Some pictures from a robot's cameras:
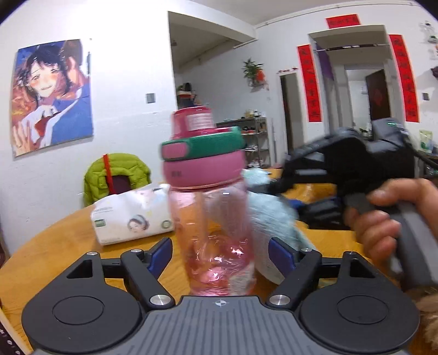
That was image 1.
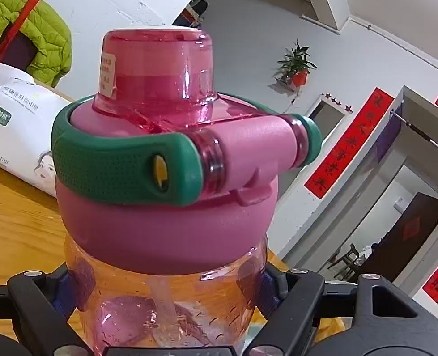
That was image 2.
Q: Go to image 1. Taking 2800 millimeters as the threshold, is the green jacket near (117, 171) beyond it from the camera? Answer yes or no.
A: no
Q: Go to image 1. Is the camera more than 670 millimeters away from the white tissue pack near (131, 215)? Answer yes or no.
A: no
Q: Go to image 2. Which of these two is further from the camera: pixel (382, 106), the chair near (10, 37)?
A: pixel (382, 106)
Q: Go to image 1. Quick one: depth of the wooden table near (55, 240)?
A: roughly 367 millimeters
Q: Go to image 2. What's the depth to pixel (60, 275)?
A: roughly 103 millimeters
